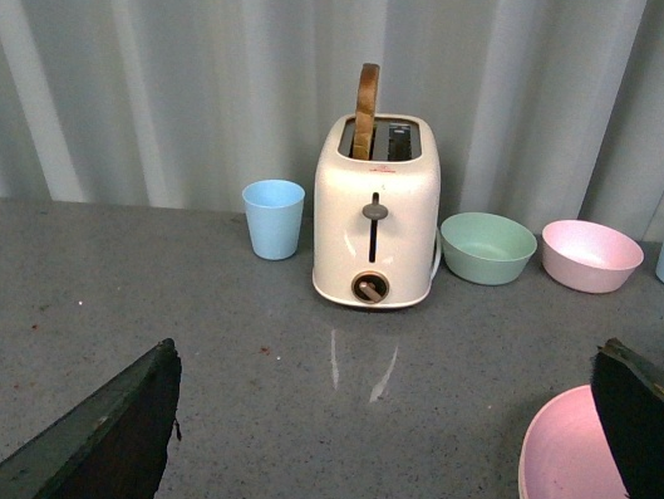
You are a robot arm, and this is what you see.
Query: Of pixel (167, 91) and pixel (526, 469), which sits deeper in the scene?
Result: pixel (167, 91)
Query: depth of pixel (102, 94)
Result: about 710mm
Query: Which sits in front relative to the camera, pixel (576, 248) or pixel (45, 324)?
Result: pixel (45, 324)
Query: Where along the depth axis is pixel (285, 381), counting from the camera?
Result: about 467mm
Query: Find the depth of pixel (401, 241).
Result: about 492mm
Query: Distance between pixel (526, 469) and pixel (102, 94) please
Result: about 696mm
